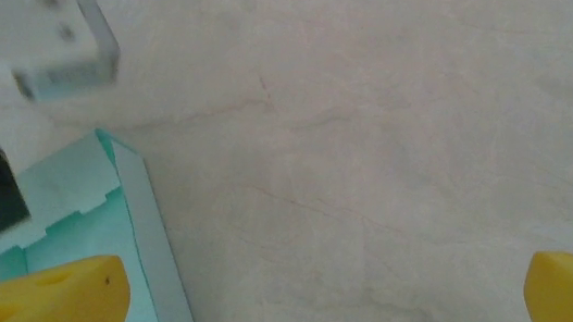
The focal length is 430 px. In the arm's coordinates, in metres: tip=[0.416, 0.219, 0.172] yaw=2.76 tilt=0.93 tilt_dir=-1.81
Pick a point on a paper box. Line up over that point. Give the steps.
Paper box: at (107, 234)
Spot straight below the gripper: (377, 305)
Error right in the image ~ -0.175 m
Error up in the image ~ 0.045 m
Image right, in the arm's axes = (cos(yaw), sin(yaw)) = (cos(2.76), sin(2.76)) = (-0.928, 0.372)
Image up, in the arm's axes = (-sin(yaw), cos(yaw)) = (-0.372, -0.928)
Move = error right * image right + error up * image up = -0.175 * (-0.928, 0.372) + 0.045 * (-0.372, -0.928) = (0.146, -0.107) m
New position = tip + move = (0.416, 0.219) + (0.146, -0.107) = (0.562, 0.112) m
Length of the move = sqrt(0.146**2 + (-0.107)**2) = 0.181 m
Already lined up (within 0.02 m)? 0.181 >= 0.02, so no
